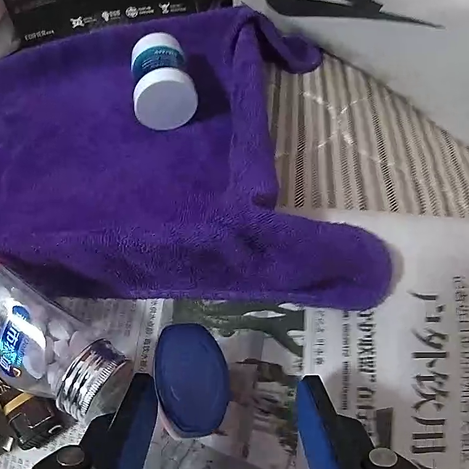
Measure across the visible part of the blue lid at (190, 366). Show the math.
Real size ≈ 3.7 cm
Opposite edges: (187, 323), (196, 436)
Size in pixels = √((196 - 187)² + (436 - 323)²) = 113 px
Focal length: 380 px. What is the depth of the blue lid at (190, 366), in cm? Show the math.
Distance = focal length · real size / size in pixels = 380 · 3.7 / 113 = 12.4 cm
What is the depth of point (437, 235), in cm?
15.3
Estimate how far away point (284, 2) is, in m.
0.218
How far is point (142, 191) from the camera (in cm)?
18.6
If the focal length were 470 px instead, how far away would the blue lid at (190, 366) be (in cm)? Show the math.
Distance = focal length · real size / size in pixels = 470 · 3.7 / 113 = 15.4 cm
